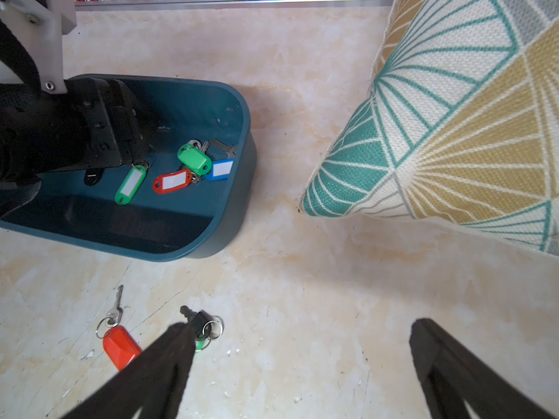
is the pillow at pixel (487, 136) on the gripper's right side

yep

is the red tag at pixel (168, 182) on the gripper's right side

nope

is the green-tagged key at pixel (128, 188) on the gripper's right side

nope

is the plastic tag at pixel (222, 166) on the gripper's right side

nope

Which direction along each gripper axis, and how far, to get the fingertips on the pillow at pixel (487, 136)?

right by 96 mm, up by 64 mm and forward by 62 mm

